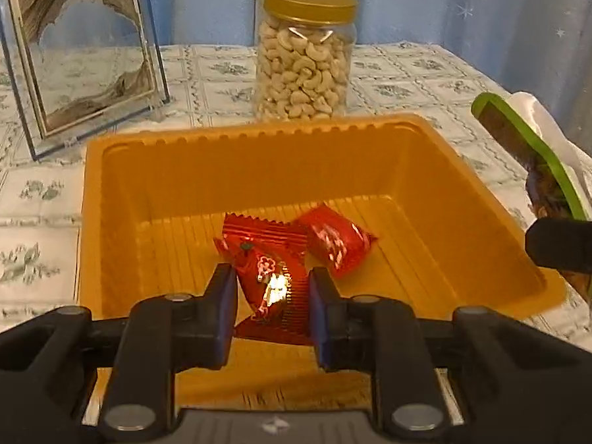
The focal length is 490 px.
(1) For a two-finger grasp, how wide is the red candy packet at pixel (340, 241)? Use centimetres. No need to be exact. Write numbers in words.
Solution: Three centimetres.
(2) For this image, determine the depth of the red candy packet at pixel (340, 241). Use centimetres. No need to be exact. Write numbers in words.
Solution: Thirty-three centimetres.
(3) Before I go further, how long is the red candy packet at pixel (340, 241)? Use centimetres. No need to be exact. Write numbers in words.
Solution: Five centimetres.
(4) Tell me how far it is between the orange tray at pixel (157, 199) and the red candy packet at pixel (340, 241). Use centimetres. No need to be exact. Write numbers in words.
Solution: Fourteen centimetres.
